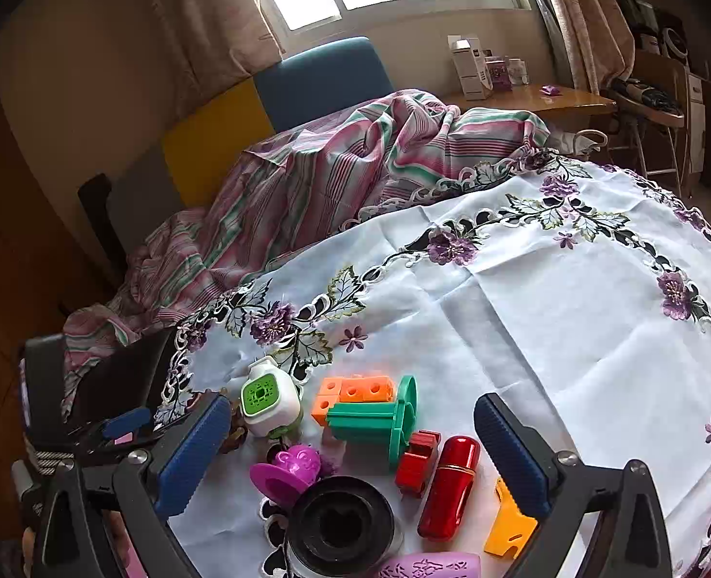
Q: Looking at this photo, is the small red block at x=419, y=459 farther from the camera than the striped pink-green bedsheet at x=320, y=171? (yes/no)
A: No
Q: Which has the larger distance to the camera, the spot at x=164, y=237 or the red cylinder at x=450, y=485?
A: My answer is the spot at x=164, y=237.
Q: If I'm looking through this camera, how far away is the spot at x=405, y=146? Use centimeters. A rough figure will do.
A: About 44 centimeters.
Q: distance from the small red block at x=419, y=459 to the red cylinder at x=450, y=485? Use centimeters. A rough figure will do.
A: I get 3 centimeters.
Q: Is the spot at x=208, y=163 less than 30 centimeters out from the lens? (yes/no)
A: No
